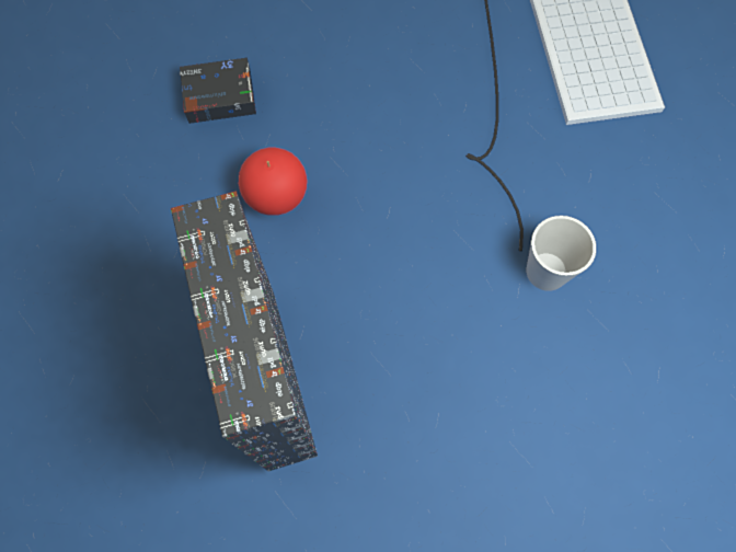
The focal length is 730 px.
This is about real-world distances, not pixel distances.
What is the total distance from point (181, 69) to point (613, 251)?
0.593 meters

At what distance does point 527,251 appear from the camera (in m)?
0.887

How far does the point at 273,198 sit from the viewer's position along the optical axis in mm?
846

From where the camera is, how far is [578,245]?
2.733 ft

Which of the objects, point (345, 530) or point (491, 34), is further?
point (491, 34)

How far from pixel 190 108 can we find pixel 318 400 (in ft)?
1.316

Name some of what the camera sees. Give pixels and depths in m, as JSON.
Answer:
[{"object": "cup", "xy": [559, 252], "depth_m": 0.871}, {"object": "box", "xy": [217, 90], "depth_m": 0.933}]

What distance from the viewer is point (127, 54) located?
0.987m

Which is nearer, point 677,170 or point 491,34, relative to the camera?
point 677,170

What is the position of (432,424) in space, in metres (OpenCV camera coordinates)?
(0.072, 0.166, 0.814)

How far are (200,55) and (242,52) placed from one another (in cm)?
5.6

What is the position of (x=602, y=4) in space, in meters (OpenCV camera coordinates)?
(0.323, -0.372, 0.997)

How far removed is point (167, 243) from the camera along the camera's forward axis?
891mm

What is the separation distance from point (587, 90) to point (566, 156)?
95 mm

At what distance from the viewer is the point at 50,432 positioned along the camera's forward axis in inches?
31.96

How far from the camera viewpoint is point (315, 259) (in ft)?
2.899

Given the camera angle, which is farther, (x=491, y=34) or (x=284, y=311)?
(x=491, y=34)

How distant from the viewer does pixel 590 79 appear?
0.954 metres
